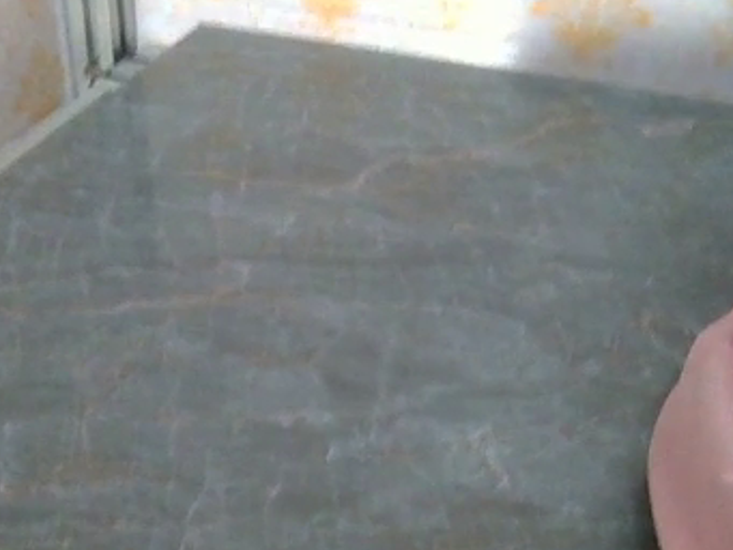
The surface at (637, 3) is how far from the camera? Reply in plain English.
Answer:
Close to 18.2 inches.
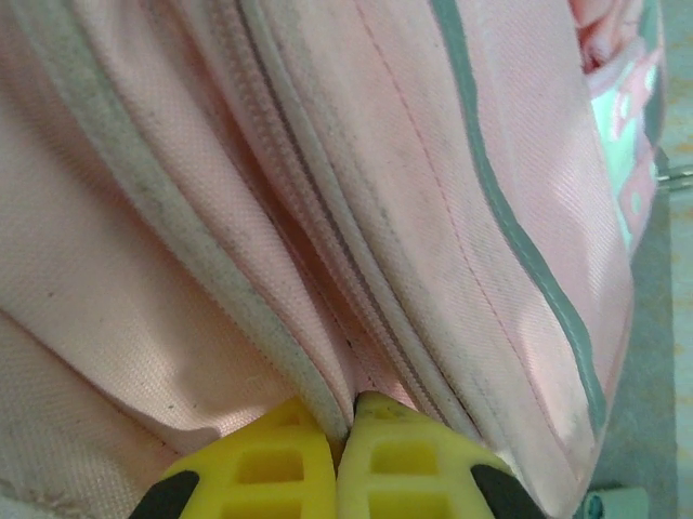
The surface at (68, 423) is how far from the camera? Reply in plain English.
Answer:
Close to 2.9 inches.
